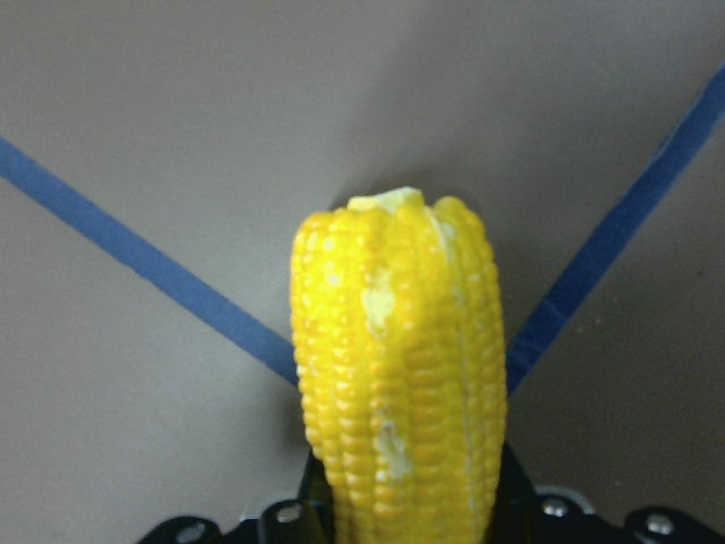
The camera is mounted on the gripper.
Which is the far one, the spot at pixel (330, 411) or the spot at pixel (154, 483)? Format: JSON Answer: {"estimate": "spot at pixel (154, 483)"}
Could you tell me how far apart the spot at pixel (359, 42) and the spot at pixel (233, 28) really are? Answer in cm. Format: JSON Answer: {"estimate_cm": 3.7}
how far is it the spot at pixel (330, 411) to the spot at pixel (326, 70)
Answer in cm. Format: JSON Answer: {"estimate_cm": 9.7}
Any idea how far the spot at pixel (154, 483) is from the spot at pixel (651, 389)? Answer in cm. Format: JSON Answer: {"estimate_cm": 15.5}
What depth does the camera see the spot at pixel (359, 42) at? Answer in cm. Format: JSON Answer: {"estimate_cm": 15.1}
